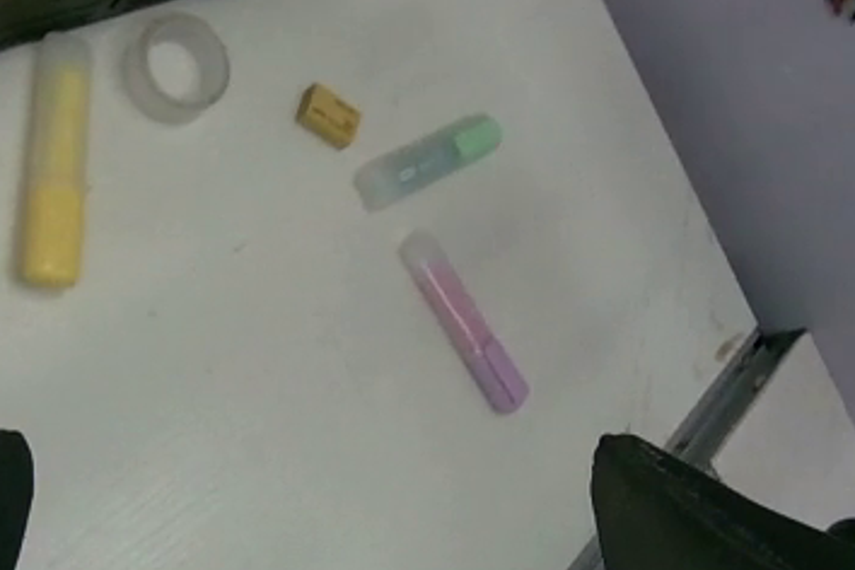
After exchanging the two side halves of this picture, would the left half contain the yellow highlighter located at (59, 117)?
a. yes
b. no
b

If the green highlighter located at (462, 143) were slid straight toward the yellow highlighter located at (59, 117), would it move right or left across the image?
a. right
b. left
b

